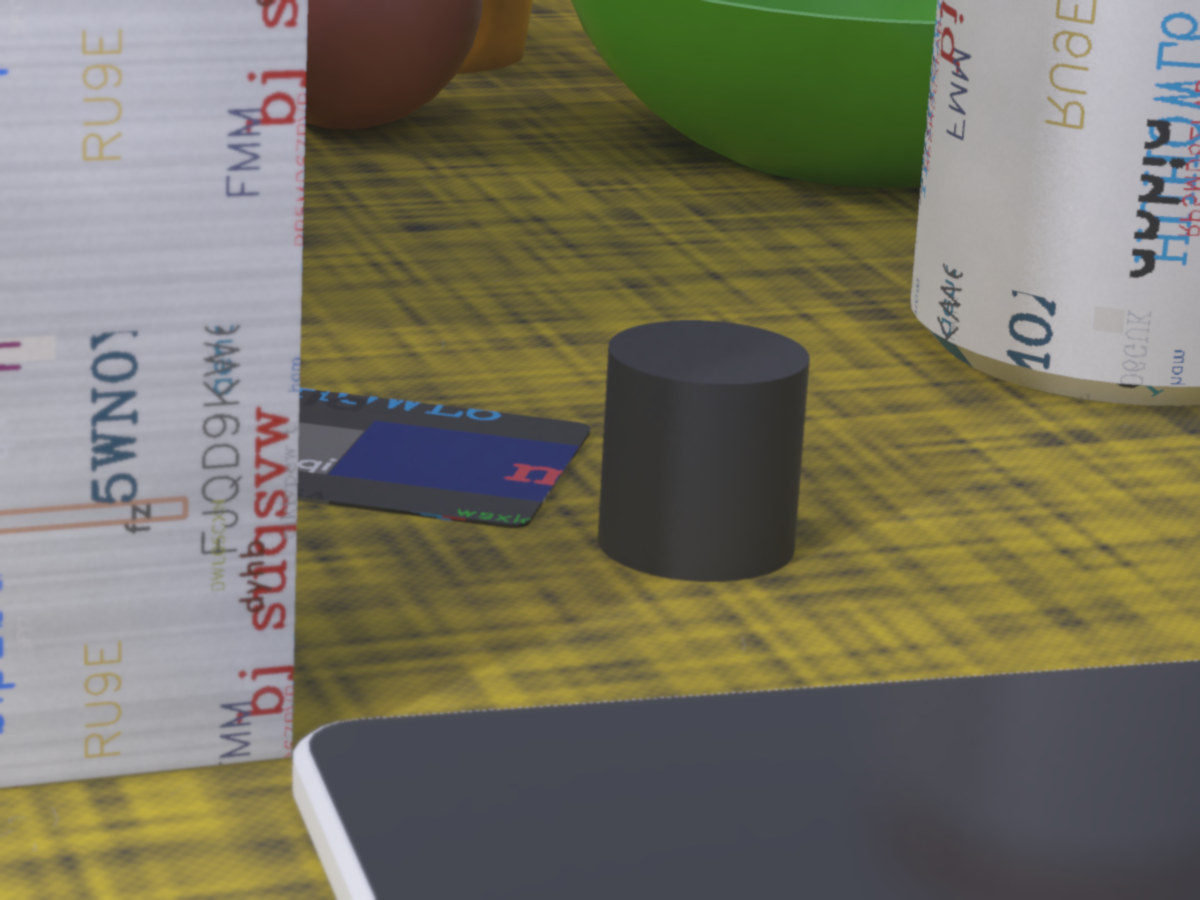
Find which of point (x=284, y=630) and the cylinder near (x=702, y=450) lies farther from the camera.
cylinder near (x=702, y=450)

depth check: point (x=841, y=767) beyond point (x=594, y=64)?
No.

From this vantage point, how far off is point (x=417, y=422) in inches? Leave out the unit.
23

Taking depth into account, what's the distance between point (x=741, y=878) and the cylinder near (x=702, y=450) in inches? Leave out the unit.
5

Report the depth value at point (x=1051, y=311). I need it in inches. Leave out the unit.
24

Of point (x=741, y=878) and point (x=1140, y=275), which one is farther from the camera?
point (x=1140, y=275)

